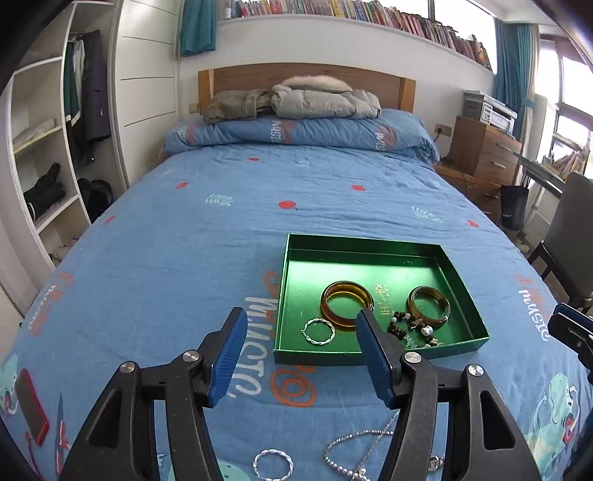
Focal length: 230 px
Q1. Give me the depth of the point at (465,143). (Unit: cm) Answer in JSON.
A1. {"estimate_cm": 129.2}

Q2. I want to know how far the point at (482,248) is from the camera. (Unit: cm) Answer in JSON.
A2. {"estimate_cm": 46.0}

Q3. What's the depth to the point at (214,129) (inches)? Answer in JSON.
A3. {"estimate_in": 39.9}

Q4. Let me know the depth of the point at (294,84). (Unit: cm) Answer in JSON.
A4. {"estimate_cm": 103.3}

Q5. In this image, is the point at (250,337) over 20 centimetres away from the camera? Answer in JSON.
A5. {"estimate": true}

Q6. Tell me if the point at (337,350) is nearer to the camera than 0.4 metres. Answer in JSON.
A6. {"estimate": true}

